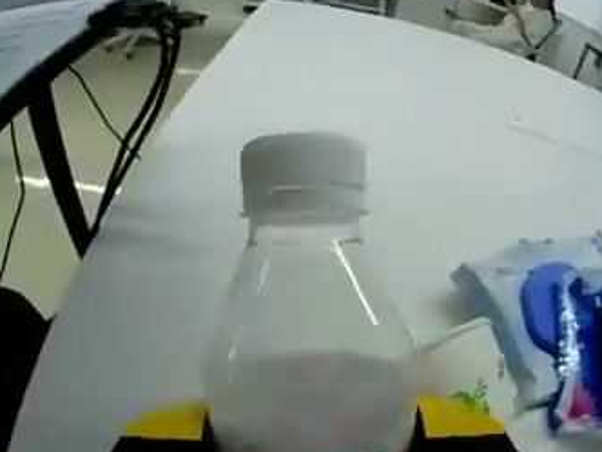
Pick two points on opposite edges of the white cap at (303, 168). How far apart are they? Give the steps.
True size ≈ 1.7 cm
Endpoints: (303, 133), (304, 211)
Size in the image = √((304 − 303)² + (211 − 133)²) = 78 px
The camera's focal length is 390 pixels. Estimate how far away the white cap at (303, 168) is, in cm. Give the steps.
Depth = focal length × true size ÷ size in the image = 390 × 1.7 ÷ 78 = 8.5 cm
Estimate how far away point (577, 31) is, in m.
2.40
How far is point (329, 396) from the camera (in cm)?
7.0
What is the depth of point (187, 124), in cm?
37.0
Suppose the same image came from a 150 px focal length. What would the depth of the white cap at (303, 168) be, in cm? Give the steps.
Depth = focal length × true size ÷ size in the image = 150 × 1.7 ÷ 78 = 3.3 cm
